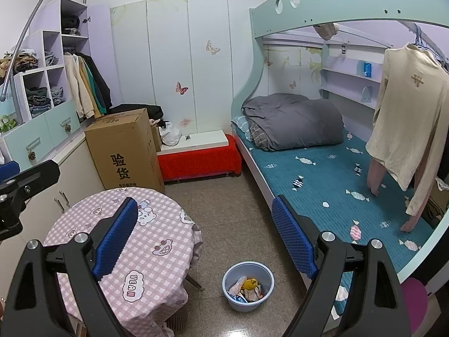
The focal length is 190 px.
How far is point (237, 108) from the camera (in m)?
1.95
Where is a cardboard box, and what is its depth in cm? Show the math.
Position in the image: (156, 135)
Endpoints: (154, 125), (159, 151)
Apparent span = √((159 − 154)² + (151 − 125)²) = 26 px
Real span ≈ 24.0 cm
Depth = focal length × real span / apparent span = 190 × 24.0 / 26 = 175.4 cm
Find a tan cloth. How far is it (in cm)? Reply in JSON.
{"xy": [83, 74], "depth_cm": 124.8}
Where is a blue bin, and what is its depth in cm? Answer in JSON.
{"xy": [251, 269], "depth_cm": 82.4}
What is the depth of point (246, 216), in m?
1.42
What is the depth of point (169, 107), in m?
1.91
